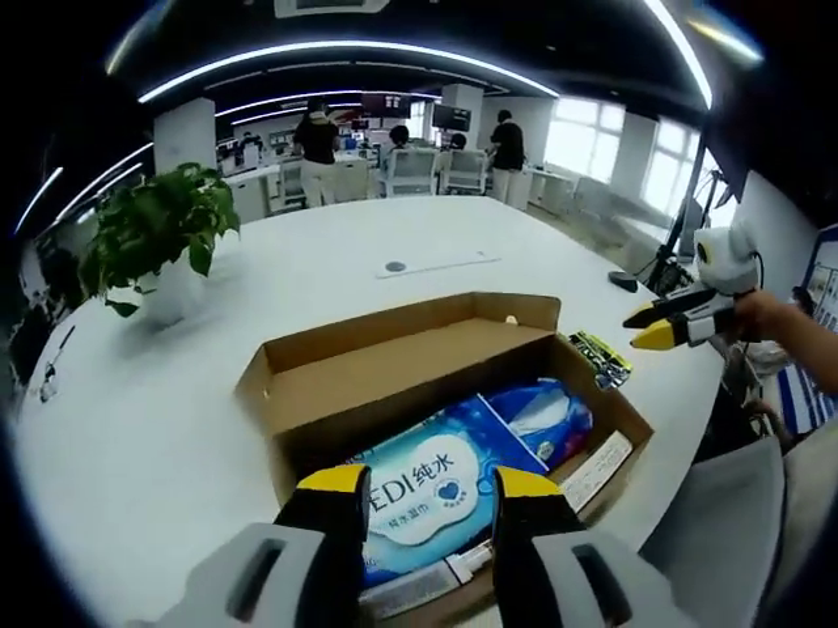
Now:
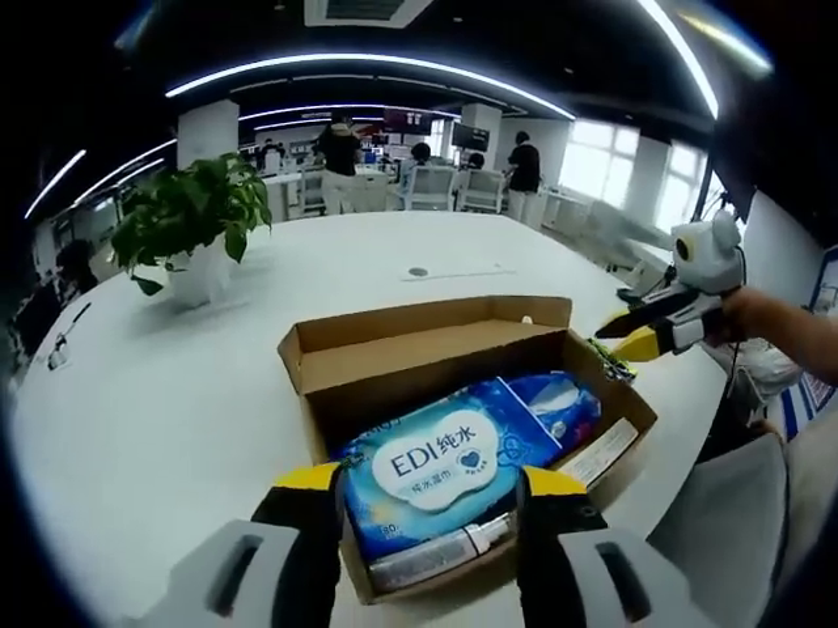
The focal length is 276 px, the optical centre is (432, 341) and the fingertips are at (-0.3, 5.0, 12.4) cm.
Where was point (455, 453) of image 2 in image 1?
[432, 485]
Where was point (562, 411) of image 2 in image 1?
[549, 429]
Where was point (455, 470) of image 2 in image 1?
[432, 503]
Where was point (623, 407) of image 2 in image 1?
[617, 419]
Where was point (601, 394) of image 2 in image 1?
[593, 404]
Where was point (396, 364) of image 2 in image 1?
[369, 390]
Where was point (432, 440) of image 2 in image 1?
[408, 471]
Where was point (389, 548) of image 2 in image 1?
[372, 581]
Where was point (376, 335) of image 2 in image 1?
[349, 347]
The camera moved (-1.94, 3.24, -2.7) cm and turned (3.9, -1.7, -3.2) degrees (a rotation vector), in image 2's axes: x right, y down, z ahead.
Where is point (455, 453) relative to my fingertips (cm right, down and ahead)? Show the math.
In image 1: (432, 485)
Lens distortion: too large to triangulate
Depth ≈ 21.4 cm
Right of the camera ≈ 1.9 cm
Down from the camera ≈ 9.2 cm
Offset = (right, down, depth) − fingertips = (1.9, 9.2, 21.4) − (-0.3, 5.0, 12.4) = (2.2, 4.2, 9.0) cm
If I closed now, would that point be between the fingertips? no
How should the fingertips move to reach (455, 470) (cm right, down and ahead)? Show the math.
In image 1: (432, 503)
Lens distortion: too large to triangulate
Depth ≈ 20.3 cm
Right of the camera ≈ 1.8 cm
Down from the camera ≈ 10.3 cm
Offset = (right, down, depth) − fingertips = (1.8, 10.3, 20.3) − (-0.3, 5.0, 12.4) = (2.1, 5.3, 7.9) cm
If I closed now, would that point be between the fingertips? no
